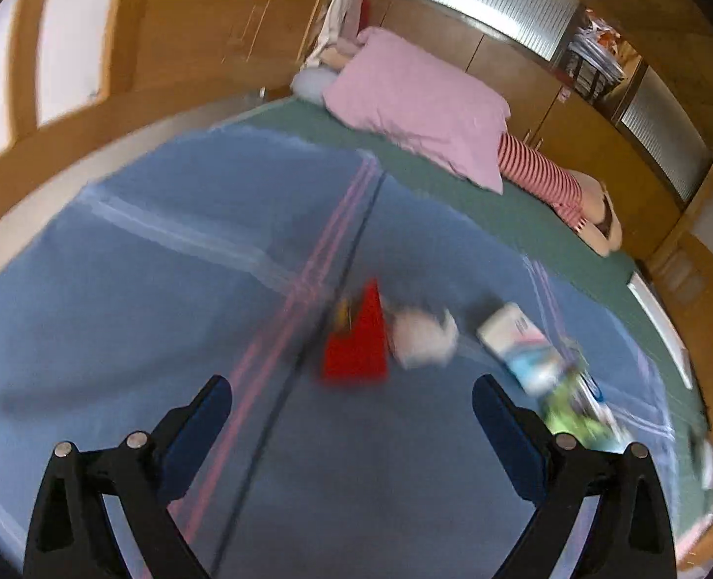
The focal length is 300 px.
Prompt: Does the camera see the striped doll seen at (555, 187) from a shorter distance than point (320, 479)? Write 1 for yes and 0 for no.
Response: 0

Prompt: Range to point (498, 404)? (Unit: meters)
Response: approximately 0.086 meters

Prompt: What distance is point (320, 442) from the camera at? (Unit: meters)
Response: approximately 0.176 meters

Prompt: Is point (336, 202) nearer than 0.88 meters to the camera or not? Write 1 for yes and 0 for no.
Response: 1

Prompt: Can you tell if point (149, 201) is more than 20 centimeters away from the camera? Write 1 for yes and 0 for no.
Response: 1

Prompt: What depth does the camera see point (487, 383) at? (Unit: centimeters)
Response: approximately 9.7 centimeters

